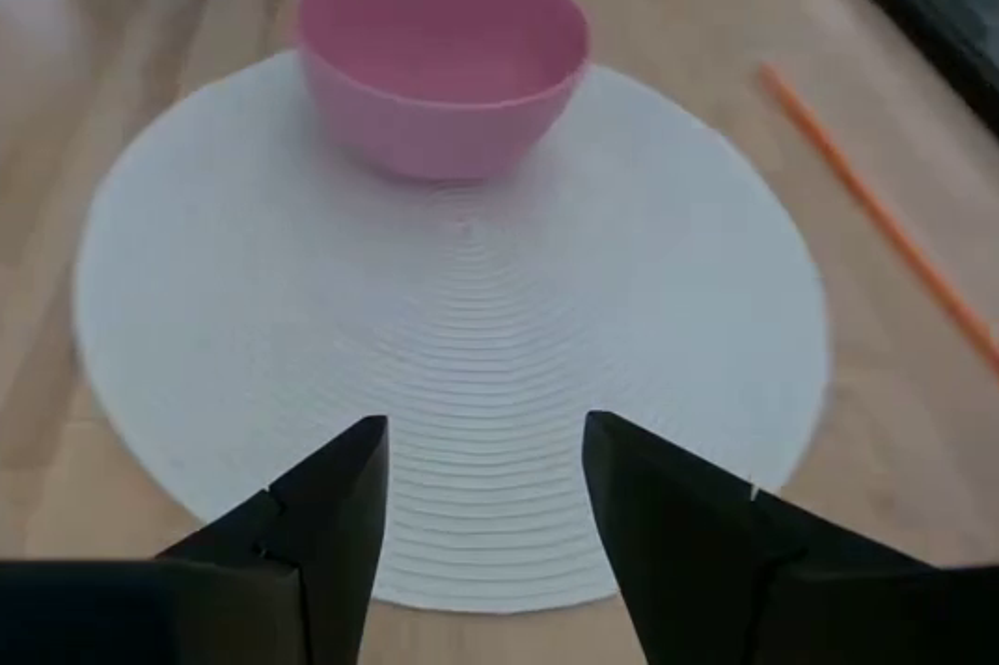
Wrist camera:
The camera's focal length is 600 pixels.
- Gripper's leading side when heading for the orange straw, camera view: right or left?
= right
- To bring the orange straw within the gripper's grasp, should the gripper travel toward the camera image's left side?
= no
